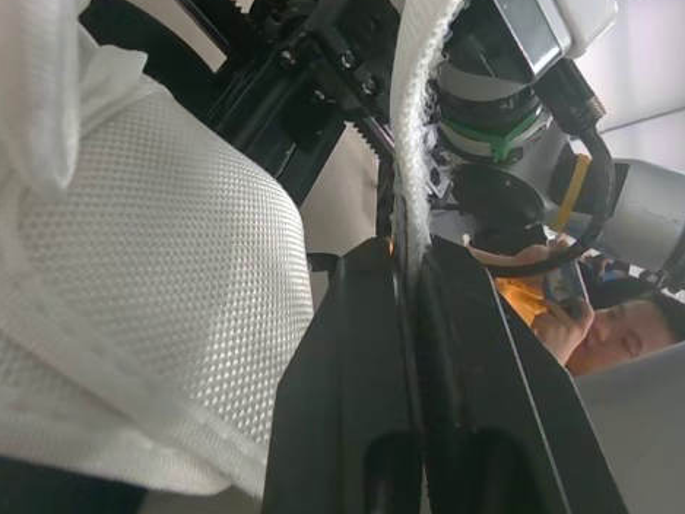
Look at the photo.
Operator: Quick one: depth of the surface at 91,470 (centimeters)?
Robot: approx. 7.8 centimeters
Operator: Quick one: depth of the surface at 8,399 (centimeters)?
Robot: approx. 7.3 centimeters
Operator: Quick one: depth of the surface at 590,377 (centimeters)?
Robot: approx. 33.3 centimeters
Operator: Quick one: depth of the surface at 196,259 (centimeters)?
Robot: approx. 10.3 centimeters
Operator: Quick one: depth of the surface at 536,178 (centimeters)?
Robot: approx. 33.9 centimeters
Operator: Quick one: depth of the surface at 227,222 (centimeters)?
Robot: approx. 11.5 centimeters
